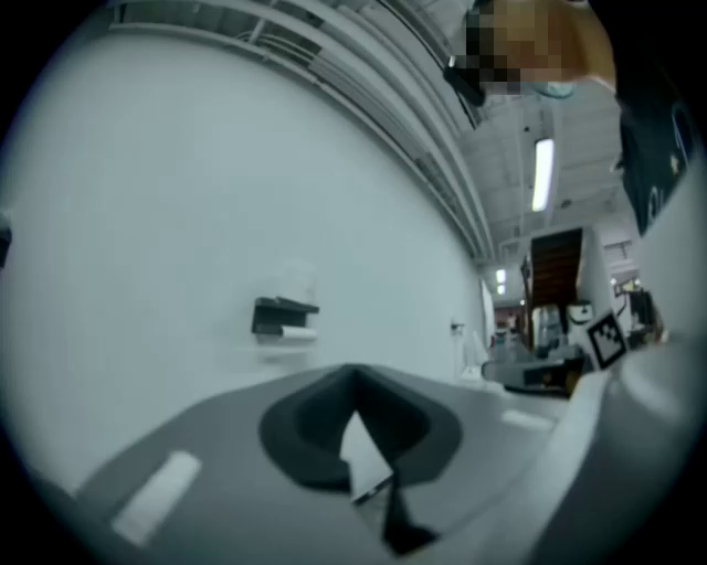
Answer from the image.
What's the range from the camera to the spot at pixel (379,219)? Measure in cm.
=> I'd estimate 94.0 cm.
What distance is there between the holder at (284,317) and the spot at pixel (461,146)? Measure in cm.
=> ~236.3 cm
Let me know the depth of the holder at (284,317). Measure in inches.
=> Somewhere near 18.7 in.
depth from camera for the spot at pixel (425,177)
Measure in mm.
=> The depth is 1548 mm.
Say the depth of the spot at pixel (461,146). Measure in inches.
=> It's 54.8 in away.
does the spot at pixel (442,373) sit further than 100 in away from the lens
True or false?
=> False.
